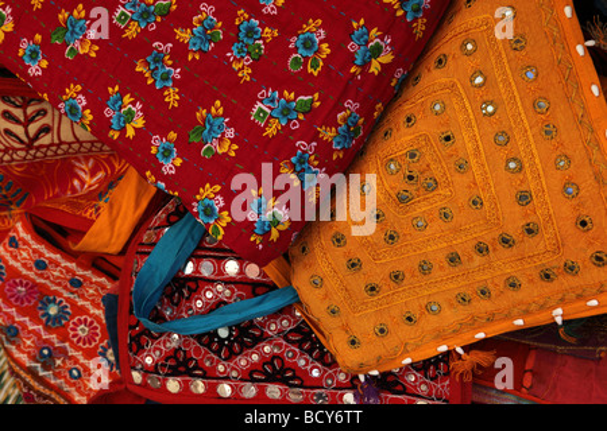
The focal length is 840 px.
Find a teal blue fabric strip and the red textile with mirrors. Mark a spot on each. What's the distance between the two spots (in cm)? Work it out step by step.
Teal blue fabric strip: pixel (171, 266), depth ≈ 76.8 cm
Red textile with mirrors: pixel (246, 344), depth ≈ 76.7 cm
Difference across the image ≈ 9.8 cm
Depth difference = 76.8 − 76.7 = 0.1 cm
Straight-line distance = √(difference across the image² + depth difference²) = √(9.8² + 0.1²) = 9.8 cm
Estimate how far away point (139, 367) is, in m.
0.801
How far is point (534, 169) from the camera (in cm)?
63.6
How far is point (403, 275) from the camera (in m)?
0.691
